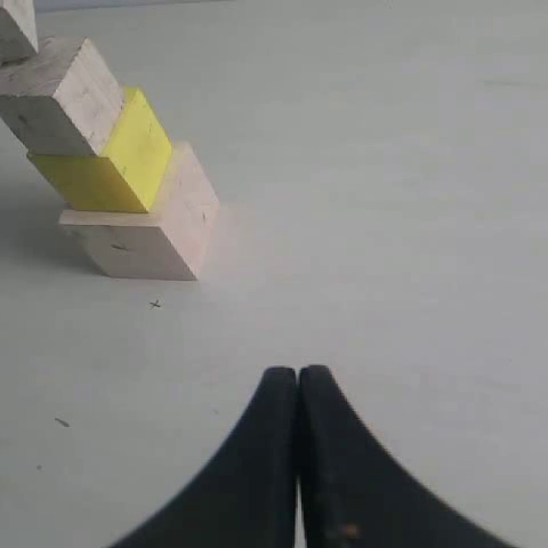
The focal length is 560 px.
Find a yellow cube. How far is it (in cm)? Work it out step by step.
Position in the image: (118, 179)
Edge pixels: (65, 198), (163, 131)
Apparent size = sqrt((163 - 65)**2 + (198 - 131)**2) = 119 px
Actual size ~ 8.2 cm
Distance = focal length * actual size / apparent size = 560 * 8.2 / 119 = 38.6 cm
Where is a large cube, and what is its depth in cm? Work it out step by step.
Position in the image: (159, 244)
Edge pixels: (97, 263), (215, 196)
Apparent size = sqrt((215 - 97)**2 + (263 - 196)**2) = 136 px
Actual size ~ 10.8 cm
Distance = focal length * actual size / apparent size = 560 * 10.8 / 136 = 44.5 cm
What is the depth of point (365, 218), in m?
0.448
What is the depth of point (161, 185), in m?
0.403
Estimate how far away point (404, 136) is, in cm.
48.6
